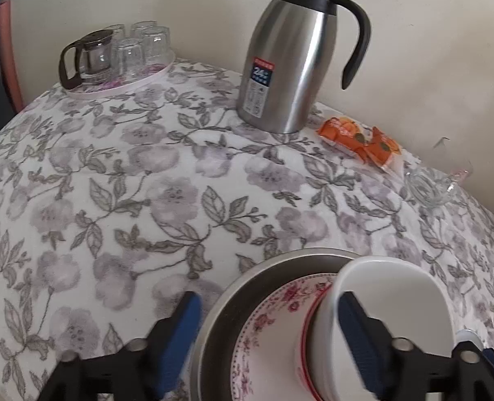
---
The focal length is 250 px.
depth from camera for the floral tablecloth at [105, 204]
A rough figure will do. The camera is 0.27 meters from the floral tablecloth at [105, 204].
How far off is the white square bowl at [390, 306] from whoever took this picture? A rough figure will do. Looks like 0.15 meters.
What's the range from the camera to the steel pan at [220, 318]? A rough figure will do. The depth is 0.17 meters.
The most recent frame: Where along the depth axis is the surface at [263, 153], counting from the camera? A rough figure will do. That's 0.35 meters.
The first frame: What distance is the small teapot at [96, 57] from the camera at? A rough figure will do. 0.40 meters.
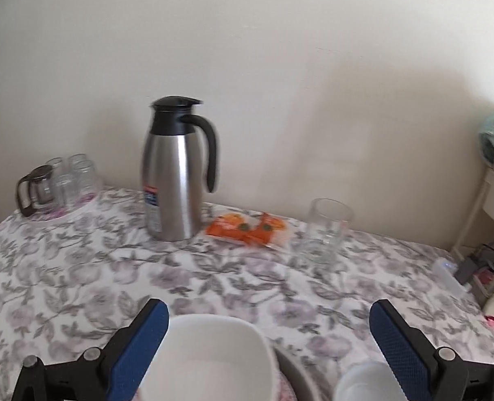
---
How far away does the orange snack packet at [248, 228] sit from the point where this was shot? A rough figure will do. 0.50 meters or so.
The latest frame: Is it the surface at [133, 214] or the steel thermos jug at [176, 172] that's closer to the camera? The nearer one is the steel thermos jug at [176, 172].
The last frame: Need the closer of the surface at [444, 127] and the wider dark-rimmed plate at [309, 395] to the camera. The wider dark-rimmed plate at [309, 395] is closest.
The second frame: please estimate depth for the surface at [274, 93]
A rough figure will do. About 0.52 meters from the camera.
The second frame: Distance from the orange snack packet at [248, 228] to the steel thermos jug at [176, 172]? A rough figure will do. Roughly 0.18 meters.
